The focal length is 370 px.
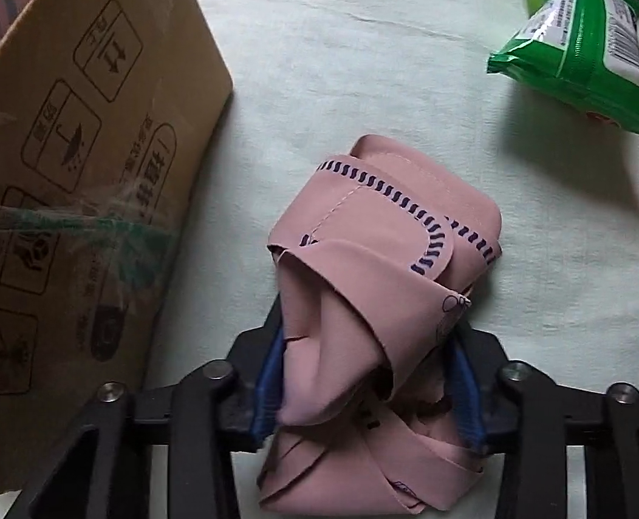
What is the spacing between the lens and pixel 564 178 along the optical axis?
100mm

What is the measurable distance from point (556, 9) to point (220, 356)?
5.79 inches

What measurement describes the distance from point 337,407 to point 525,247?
0.070m

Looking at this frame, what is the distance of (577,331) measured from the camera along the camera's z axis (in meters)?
0.090

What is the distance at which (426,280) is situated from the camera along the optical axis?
3.16 inches

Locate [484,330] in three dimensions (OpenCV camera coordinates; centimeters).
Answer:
(4.5, 2.1, 9.5)

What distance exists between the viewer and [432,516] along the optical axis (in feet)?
0.280

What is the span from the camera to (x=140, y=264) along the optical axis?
10.2 cm

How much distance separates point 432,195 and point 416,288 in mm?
30

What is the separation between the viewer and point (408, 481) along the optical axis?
8.2cm

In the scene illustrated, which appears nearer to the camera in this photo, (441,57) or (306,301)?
(306,301)

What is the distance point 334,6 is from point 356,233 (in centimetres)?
10.7

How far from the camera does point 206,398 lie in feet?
0.239

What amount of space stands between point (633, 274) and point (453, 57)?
0.101 m

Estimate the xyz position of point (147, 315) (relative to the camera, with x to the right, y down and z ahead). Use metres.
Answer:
(-0.056, 0.019, 0.111)

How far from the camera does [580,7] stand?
2.97 inches

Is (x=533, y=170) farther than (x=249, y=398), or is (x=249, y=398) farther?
(x=533, y=170)

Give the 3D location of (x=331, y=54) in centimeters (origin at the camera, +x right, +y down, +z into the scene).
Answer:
(0.3, -7.5, 12.3)

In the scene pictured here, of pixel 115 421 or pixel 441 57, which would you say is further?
pixel 441 57

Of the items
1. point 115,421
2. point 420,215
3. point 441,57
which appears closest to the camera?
point 115,421

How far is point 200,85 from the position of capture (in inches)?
4.20

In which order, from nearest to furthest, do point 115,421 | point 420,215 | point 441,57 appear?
point 115,421 → point 420,215 → point 441,57

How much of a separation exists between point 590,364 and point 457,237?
6.0 centimetres
